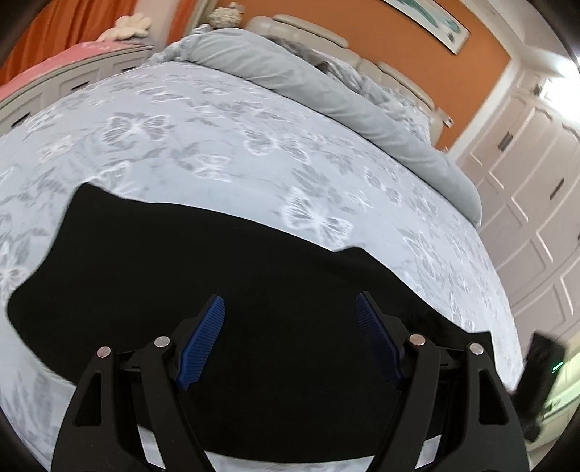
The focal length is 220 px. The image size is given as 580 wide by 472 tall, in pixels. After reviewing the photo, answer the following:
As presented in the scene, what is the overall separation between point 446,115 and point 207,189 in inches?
95.30

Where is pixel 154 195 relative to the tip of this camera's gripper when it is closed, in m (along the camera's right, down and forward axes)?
(-0.157, -0.082, 0.093)

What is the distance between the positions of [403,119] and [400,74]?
712 millimetres

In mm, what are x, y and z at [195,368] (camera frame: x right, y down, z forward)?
(-36, 51, 69)

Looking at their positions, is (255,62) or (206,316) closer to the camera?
(206,316)

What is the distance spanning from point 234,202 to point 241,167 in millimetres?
85

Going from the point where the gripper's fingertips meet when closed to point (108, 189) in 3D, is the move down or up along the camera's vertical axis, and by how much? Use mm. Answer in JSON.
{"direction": "up", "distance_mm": 89}

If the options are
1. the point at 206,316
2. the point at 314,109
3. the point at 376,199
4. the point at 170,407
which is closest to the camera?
the point at 170,407

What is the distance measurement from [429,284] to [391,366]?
366mm

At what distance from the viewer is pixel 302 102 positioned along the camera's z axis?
0.774 meters

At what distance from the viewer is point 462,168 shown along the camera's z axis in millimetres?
1776

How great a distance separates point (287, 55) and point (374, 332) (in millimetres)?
1106

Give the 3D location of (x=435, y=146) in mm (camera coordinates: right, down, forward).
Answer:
(1384, -840, 1658)

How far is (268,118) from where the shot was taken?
511 millimetres

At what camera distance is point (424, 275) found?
0.360 metres

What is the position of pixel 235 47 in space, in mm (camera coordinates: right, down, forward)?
(-229, -801, 674)

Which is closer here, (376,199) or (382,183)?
(376,199)

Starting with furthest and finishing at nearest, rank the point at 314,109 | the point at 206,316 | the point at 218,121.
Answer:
1. the point at 314,109
2. the point at 218,121
3. the point at 206,316

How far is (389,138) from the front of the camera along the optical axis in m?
0.796

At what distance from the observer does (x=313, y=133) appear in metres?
0.570

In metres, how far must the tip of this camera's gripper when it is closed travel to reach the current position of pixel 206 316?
0.054

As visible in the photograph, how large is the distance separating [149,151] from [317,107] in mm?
716

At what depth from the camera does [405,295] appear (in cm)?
26.7

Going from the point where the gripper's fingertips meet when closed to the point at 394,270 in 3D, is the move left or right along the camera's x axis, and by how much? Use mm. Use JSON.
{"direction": "right", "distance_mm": 168}

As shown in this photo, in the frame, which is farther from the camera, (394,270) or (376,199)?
(376,199)

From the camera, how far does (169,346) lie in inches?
2.61

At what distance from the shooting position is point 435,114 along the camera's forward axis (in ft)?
4.831
